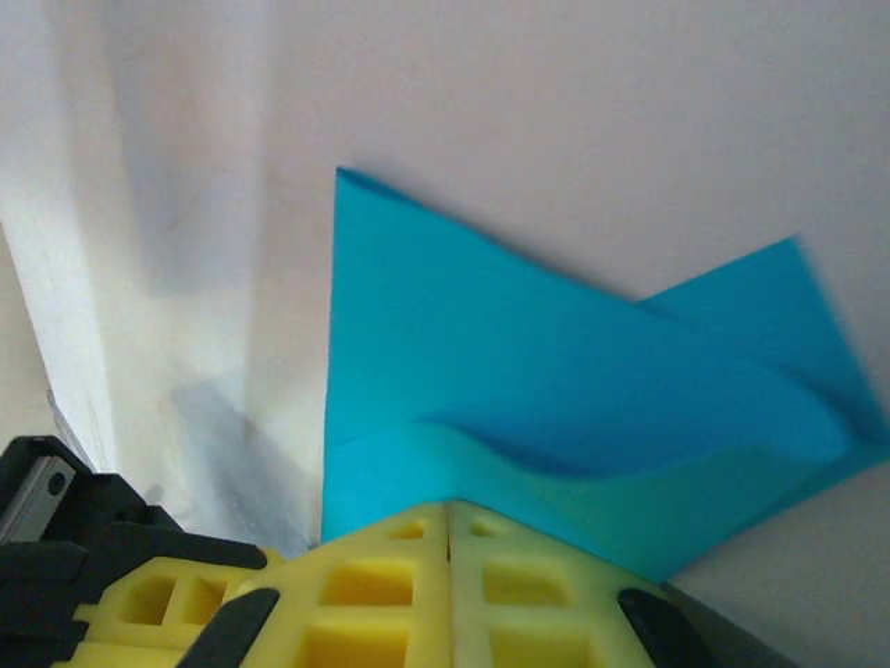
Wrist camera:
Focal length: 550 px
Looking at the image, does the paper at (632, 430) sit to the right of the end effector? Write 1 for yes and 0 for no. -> 1
